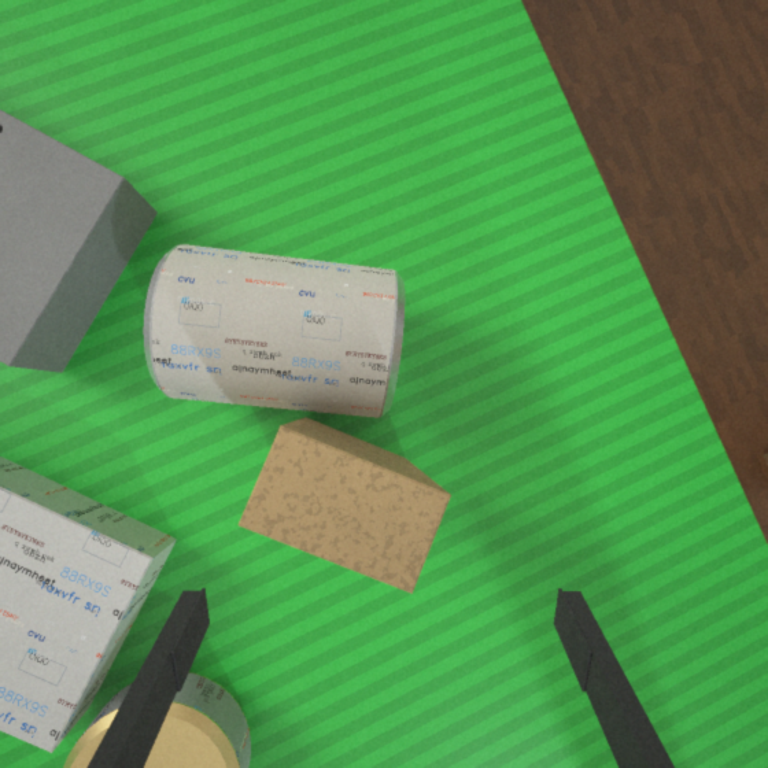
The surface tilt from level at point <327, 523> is 0 deg.
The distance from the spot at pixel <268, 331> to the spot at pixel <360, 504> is 8.7 cm.
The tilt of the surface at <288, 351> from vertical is 70 deg.
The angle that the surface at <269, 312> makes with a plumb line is 84 deg.
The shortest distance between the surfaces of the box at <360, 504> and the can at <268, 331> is 0.4 cm.
